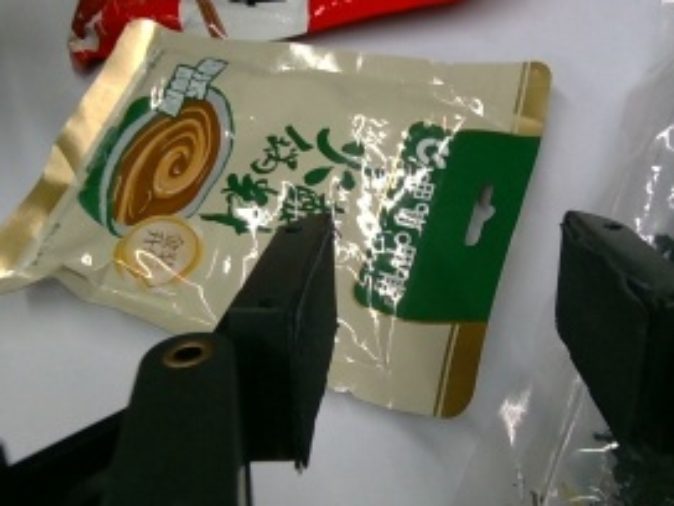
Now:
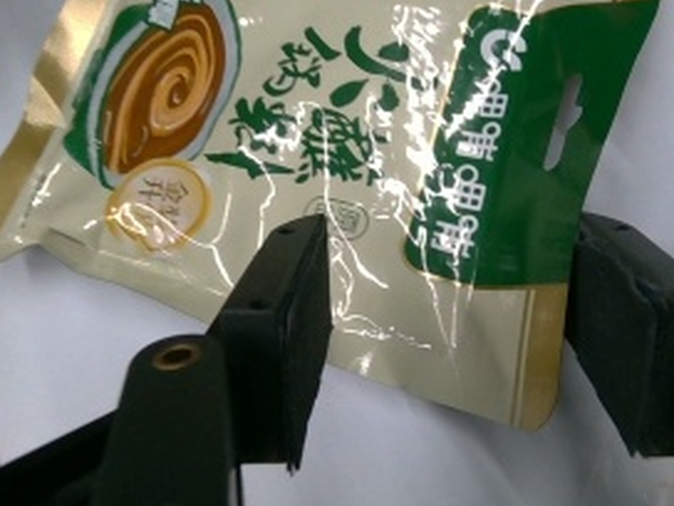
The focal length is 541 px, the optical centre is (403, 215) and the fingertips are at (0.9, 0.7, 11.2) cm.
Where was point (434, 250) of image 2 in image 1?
[376, 292]
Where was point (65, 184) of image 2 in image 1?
[77, 231]
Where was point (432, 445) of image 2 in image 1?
[367, 440]
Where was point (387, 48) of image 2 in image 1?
[348, 145]
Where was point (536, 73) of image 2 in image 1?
[457, 172]
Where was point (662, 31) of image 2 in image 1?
[544, 151]
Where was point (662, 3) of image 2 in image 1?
[544, 134]
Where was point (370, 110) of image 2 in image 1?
[333, 189]
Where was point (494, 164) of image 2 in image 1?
[423, 233]
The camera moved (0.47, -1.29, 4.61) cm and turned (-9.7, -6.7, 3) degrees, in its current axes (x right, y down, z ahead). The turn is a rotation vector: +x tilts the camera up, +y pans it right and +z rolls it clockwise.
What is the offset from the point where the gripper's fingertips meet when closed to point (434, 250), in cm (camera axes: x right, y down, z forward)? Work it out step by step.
In image 1: (376, 292)
Lens distortion: small
With the camera's turn undone = (376, 292) rotated by (9.7, 6.7, -3) degrees = (441, 200)
Parallax in y = 200 − 250 = -50 px
Pixels from centre = 200 − 215 = -15 px
Depth = (focal length × move down − pixels from centre × move ahead) ÷ parallax = (541 × (-1.29) − (-15) × 4.61) ÷ (-50) = (-697.89 − (-69.15)) ÷ (-50) = -628.74 ÷ (-50) = 12.6 cm
Right of the camera = (x − centre x) × depth ÷ focal length = (434 − 403) × 12.6 ÷ 541 = 0.7 cm
Down from the camera = (y − centre y) × depth ÷ focal length = (250 − 215) × 12.6 ÷ 541 = 0.8 cm
From the fingertips = (right, down, depth) − fingertips = (0.7, 0.8, 12.6) − (0.9, 0.7, 11.2) = (-0.2, 0.1, 1.4) cm
Between the fingers? maybe
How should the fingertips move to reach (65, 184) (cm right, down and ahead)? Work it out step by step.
In image 1: (77, 231)
Lens distortion: small
With the camera's turn undone = (77, 231) rotated by (9.7, 6.7, -3) degrees = (155, 155)
Parallax in x = 155 − 65 = 90 px
Pixels from centre = 155 − 403 = -248 px
Depth = (focal length × move right − pixels from centre × move ahead) ÷ parallax = (541 × 0.47 − (-248) × 4.61) ÷ 90 = (254.27 − (-1143.28)) ÷ 90 = 1397.55 ÷ 90 = 15.5 cm
Right of the camera = (x − centre x) × depth ÷ focal length = (65 − 403) × 15.5 ÷ 541 = -9.7 cm
Down from the camera = (y − centre y) × depth ÷ focal length = (184 − 215) × 15.5 ÷ 541 = -0.9 cm
From the fingertips = (right, down, depth) − fingertips = (-9.7, -0.9, 15.5) − (0.9, 0.7, 11.2) = (-10.6, -1.6, 4.3) cm
Between the fingers? no
